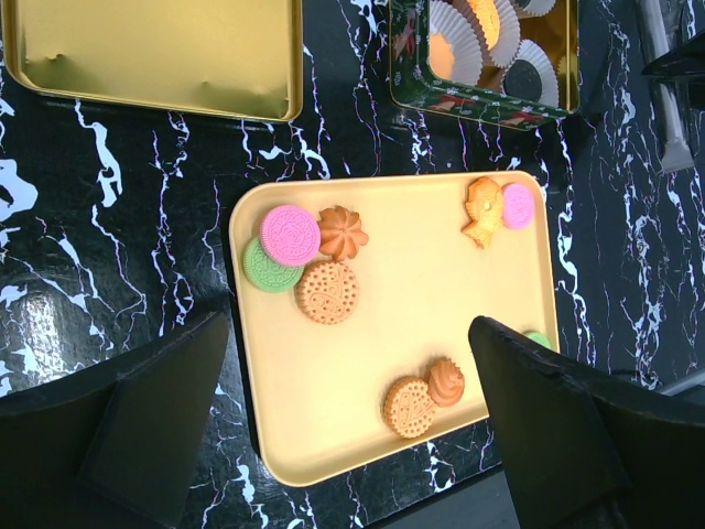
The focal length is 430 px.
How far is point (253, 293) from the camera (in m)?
0.305
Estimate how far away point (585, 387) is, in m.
0.083
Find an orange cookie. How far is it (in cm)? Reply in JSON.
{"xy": [328, 287], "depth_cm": 32.1}
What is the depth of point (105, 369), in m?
0.091
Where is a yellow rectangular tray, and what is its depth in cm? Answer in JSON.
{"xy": [218, 57], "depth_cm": 29.7}
